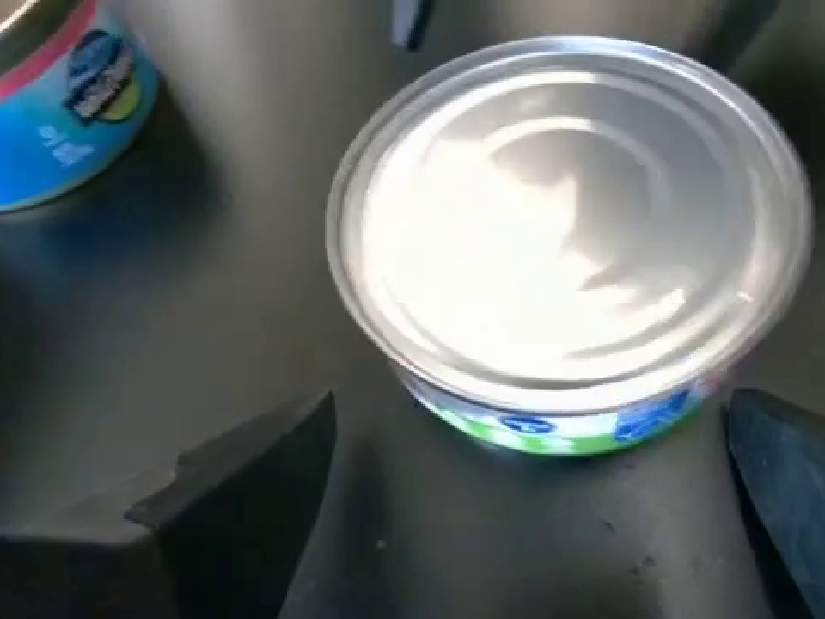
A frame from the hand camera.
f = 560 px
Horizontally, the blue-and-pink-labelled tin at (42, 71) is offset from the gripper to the left.
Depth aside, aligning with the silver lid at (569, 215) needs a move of 0.2in right and 1.5in up.
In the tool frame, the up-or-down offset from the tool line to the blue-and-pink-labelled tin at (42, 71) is 2.6in up.
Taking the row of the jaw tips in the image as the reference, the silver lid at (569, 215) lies above it.
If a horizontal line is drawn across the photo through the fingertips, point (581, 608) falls below it.
